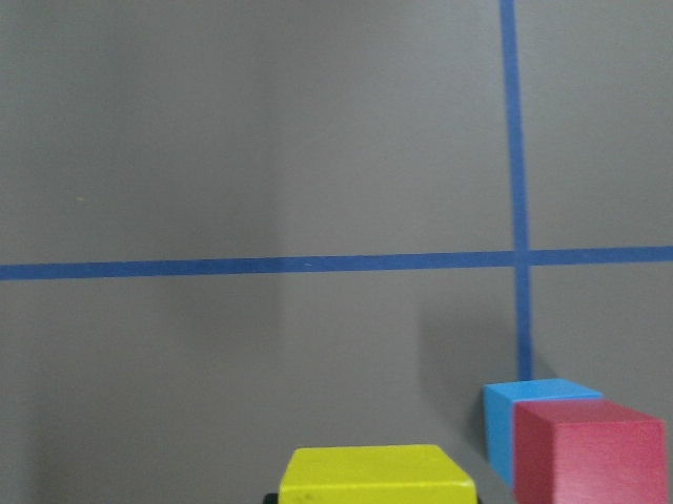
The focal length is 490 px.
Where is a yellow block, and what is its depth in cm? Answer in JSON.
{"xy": [414, 473], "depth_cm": 13.6}
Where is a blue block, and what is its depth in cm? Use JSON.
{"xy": [501, 396], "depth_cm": 28.4}
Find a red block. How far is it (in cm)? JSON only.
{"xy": [594, 450], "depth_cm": 21.8}
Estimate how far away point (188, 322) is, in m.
0.312
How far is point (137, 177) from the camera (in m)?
0.320
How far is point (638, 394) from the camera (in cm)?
30.9
